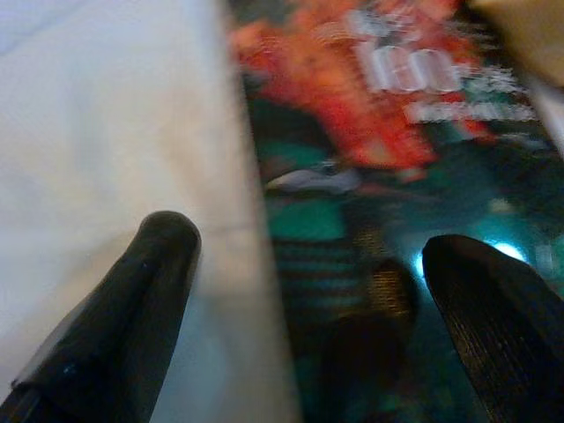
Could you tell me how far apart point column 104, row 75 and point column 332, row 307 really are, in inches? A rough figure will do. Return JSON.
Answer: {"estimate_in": 4}
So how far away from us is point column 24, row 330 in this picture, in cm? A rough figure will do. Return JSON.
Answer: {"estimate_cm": 8}
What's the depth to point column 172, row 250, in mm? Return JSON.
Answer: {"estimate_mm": 81}
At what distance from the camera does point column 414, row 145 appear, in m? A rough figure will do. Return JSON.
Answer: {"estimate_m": 0.13}
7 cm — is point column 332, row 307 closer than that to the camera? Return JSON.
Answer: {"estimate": false}
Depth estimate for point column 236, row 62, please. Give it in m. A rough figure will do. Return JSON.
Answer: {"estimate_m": 0.12}
